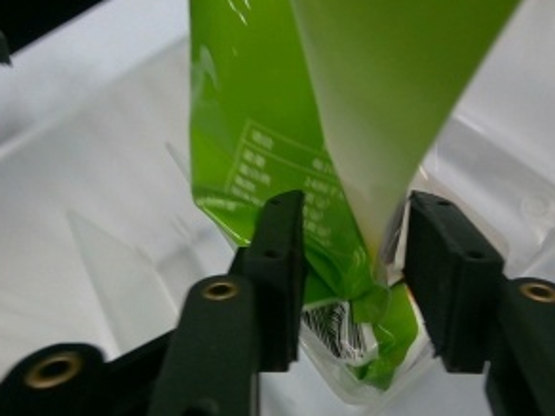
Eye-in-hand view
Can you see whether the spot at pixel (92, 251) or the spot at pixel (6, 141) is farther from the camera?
Probably the spot at pixel (6, 141).

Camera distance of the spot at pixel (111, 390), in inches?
2.4 in, roughly.

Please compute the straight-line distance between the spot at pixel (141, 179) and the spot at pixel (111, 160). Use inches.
About 0.7 in.

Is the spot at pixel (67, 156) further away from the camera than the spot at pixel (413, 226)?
Yes.

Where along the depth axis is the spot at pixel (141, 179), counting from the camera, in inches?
7.6 in or so.

